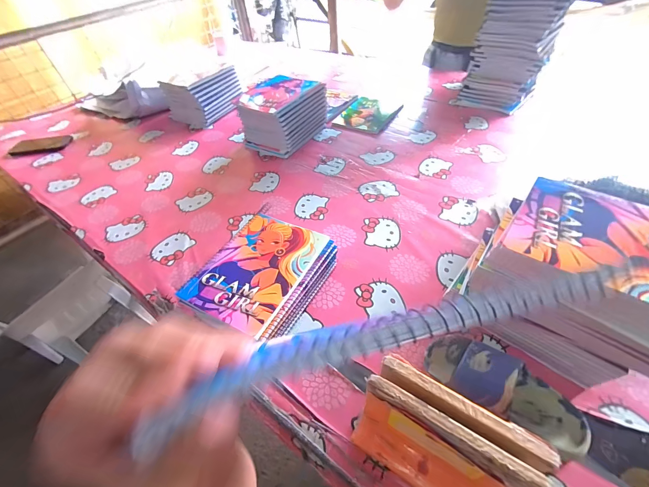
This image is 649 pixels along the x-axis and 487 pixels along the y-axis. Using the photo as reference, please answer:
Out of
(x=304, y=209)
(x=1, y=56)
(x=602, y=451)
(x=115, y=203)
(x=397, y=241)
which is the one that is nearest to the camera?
(x=602, y=451)

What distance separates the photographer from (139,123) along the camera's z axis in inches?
39.18

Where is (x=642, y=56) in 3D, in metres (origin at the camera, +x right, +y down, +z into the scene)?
(1.289, -0.758, 1.220)

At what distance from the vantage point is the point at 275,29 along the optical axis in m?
1.892

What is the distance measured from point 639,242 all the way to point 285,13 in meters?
2.235

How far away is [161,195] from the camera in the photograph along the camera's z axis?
73.1cm

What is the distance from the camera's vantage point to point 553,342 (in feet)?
1.234

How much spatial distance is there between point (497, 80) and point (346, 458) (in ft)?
3.234

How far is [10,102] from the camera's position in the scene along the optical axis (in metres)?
1.115

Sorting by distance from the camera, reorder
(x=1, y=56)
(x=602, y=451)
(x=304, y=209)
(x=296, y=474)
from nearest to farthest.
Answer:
(x=602, y=451)
(x=304, y=209)
(x=296, y=474)
(x=1, y=56)

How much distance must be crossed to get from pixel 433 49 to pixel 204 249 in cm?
116.0

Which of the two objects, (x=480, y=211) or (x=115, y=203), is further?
(x=115, y=203)

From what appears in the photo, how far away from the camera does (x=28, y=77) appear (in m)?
1.137

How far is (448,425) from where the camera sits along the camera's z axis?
26.8 centimetres

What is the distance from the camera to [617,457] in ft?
1.075

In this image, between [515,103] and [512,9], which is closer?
[512,9]

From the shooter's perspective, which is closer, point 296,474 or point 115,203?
point 115,203

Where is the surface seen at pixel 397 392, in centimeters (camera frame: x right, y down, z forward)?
(7.0, 14.2, 28.7)

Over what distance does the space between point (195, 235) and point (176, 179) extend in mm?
241

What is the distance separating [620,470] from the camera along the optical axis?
320mm

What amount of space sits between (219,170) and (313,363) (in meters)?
0.571

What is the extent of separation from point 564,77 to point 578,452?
5.380ft

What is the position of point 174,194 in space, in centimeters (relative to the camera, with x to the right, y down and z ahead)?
(-35.9, -11.8, 72.4)
